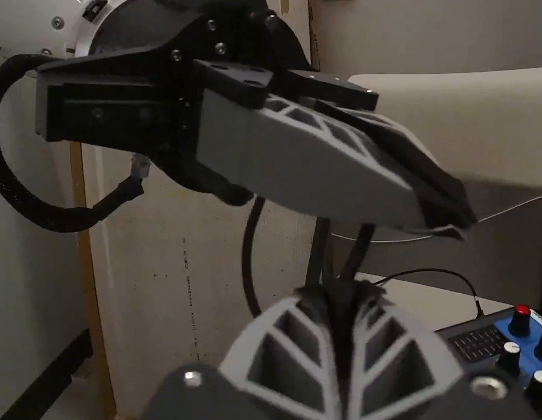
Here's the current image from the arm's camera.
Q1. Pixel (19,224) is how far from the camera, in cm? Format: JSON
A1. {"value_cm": 118}

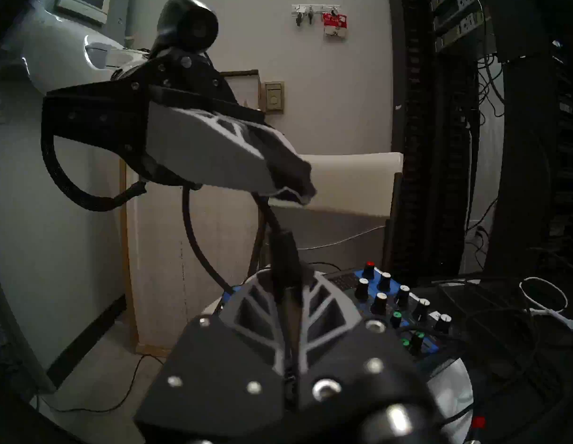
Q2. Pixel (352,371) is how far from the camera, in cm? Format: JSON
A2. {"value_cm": 6}

